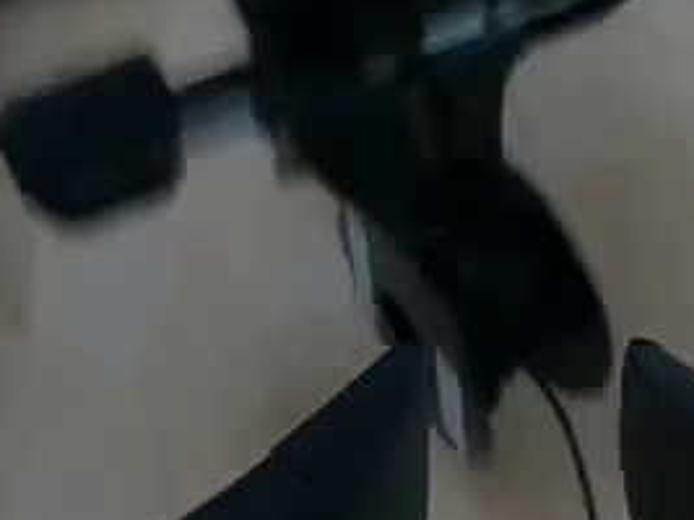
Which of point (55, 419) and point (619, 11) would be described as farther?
point (619, 11)

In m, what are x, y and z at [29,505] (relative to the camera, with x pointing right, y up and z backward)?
(-0.095, -0.074, -0.270)

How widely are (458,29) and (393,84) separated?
0.024 m

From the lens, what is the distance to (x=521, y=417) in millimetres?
237

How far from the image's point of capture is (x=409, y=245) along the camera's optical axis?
212 millimetres

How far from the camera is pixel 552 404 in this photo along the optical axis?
0.236 metres

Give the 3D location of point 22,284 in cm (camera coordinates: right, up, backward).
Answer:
(-12.0, -0.9, -33.1)

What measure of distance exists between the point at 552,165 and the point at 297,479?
9.32 inches

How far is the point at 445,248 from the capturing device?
20.8 cm

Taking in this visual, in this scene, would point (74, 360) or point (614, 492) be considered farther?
point (74, 360)

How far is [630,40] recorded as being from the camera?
1.035 feet

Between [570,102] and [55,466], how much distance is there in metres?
0.213

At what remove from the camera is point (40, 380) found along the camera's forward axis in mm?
299

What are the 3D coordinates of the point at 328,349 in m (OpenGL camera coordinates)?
(-0.005, -0.028, -0.270)

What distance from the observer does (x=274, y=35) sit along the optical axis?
20.8 centimetres

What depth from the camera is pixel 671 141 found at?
27.9cm

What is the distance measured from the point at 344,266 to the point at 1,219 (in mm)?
155

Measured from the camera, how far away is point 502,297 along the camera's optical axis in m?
0.201

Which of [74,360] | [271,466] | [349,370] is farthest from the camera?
[74,360]

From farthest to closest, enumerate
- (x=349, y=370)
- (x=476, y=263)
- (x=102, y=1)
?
(x=102, y=1)
(x=349, y=370)
(x=476, y=263)

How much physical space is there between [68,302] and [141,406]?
6.0cm

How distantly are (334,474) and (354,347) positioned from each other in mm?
197

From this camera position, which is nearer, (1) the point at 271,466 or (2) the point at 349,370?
(1) the point at 271,466
